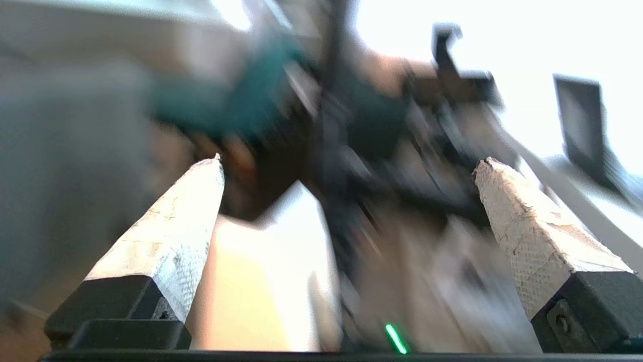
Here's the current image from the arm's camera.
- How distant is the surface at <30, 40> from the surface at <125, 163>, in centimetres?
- 156.6cm.
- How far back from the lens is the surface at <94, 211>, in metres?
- 0.444m.
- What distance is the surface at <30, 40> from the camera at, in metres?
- 1.465m.
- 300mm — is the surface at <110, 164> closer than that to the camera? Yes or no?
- No.
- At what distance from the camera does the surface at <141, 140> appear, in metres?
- 0.503m.
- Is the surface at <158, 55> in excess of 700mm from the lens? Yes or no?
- Yes.
